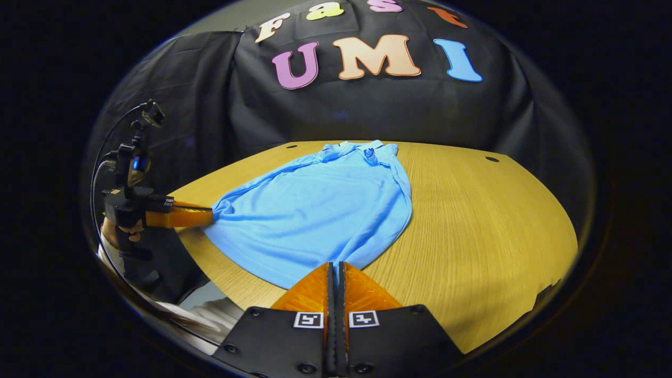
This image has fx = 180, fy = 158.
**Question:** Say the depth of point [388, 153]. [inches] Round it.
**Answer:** 18

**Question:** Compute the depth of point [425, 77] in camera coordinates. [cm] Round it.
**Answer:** 48

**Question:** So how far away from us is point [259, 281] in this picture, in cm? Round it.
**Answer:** 14

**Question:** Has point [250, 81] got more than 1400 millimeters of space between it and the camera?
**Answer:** no

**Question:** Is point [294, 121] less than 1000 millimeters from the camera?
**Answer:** yes

